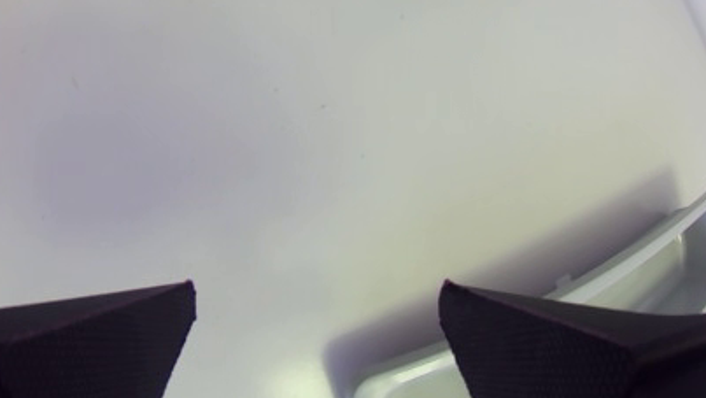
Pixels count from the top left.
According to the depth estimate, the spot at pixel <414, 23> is 23 centimeters from the camera.
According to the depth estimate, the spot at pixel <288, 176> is 20 centimeters from the camera.
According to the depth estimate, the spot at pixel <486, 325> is 8 centimeters from the camera.
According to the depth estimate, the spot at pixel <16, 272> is 15 centimeters from the camera.
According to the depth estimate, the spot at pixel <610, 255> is 26 centimeters from the camera.
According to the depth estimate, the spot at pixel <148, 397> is 7 centimeters from the camera.
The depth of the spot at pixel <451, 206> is 22 centimeters.
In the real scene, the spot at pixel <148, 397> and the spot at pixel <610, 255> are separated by 30 centimeters, point to point.
